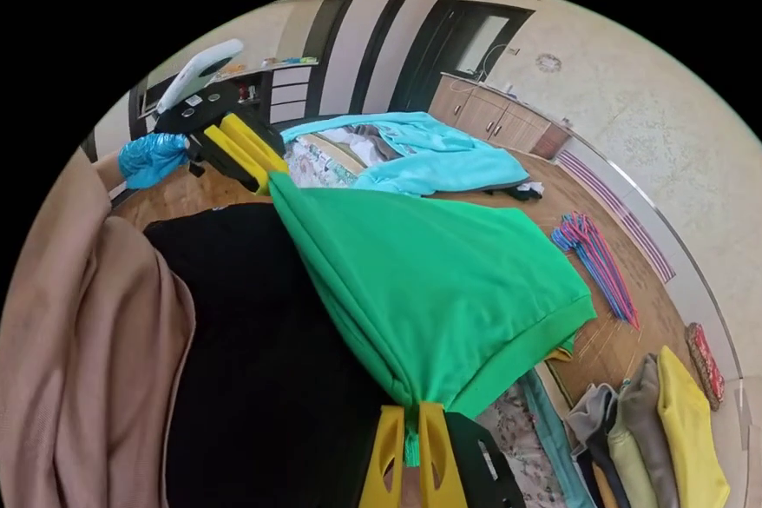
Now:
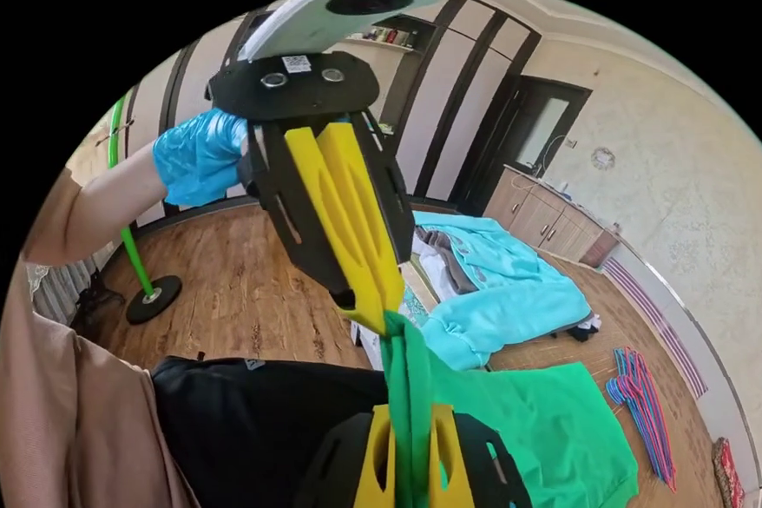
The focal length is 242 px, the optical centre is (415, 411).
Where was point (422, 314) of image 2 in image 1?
[351, 176]
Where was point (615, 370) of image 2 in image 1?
[561, 224]
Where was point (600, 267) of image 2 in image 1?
[553, 159]
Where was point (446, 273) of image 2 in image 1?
[375, 151]
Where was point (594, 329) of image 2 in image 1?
[535, 193]
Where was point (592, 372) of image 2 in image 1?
[533, 220]
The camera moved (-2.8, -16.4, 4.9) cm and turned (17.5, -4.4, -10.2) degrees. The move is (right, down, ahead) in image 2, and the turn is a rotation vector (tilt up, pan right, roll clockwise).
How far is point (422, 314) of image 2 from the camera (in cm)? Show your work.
Match in image 1: (351, 176)
Lens distortion: too large to triangulate
Estimated depth ~ 42.1 cm
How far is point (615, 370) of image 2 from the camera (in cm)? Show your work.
Match in image 1: (561, 224)
Lens distortion: too large to triangulate
Estimated depth ~ 59.2 cm
